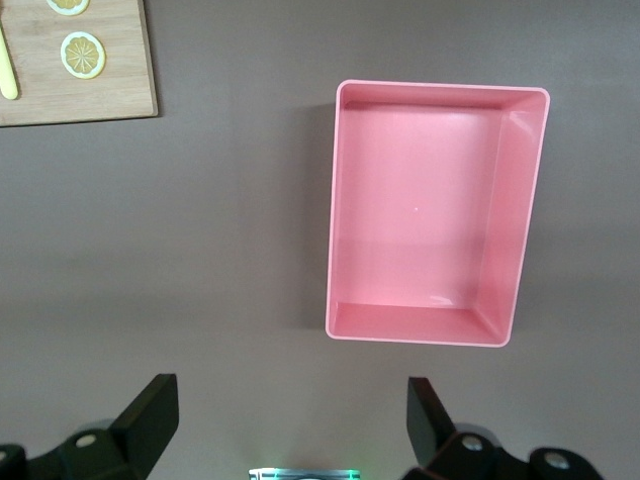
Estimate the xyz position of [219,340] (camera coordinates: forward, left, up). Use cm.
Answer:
(63.1, 16.2, -16.2)

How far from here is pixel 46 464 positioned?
102 mm

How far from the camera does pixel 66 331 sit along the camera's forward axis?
2.096ft

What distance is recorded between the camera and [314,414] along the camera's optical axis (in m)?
0.655

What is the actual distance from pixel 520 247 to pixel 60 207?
0.656m

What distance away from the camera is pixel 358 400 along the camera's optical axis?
0.645m

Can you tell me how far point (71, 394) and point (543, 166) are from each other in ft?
2.750

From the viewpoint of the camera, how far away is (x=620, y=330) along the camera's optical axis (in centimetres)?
59.7

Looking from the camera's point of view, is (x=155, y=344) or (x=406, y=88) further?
(x=155, y=344)

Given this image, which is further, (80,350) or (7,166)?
(80,350)

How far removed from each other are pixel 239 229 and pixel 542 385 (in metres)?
0.544

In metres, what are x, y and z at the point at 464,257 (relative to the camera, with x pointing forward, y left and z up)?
(0.583, -0.216, -0.026)

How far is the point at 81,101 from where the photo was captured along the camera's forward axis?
544mm

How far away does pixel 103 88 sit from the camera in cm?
53.9

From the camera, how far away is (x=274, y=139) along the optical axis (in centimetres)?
55.7

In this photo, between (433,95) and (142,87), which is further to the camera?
(142,87)

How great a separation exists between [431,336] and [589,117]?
37.0cm
